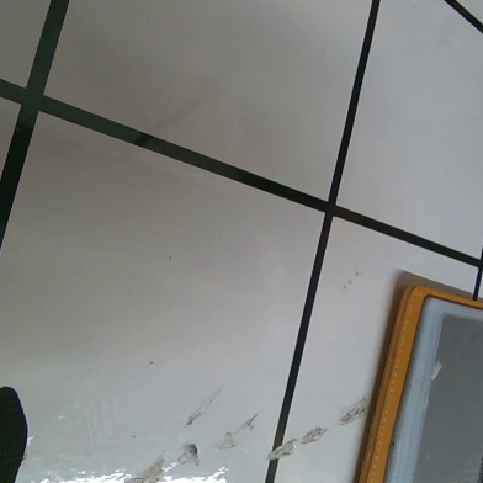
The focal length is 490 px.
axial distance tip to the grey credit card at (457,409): 8.2 cm.
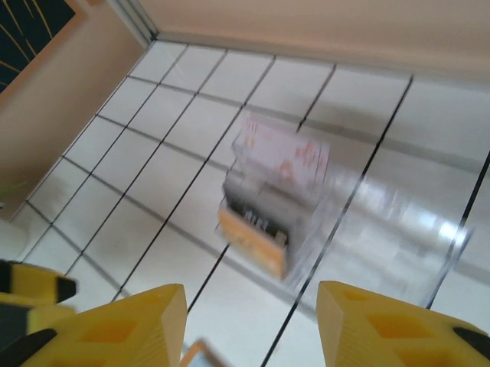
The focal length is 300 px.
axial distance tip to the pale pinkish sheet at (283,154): 18.0 cm.
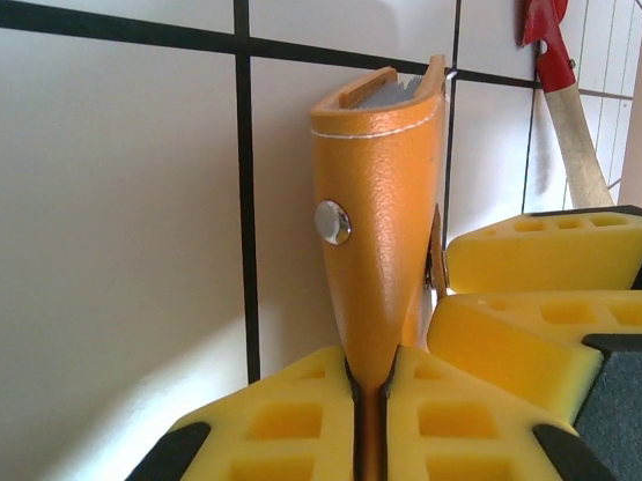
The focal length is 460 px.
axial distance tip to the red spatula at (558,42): 18.1 cm.
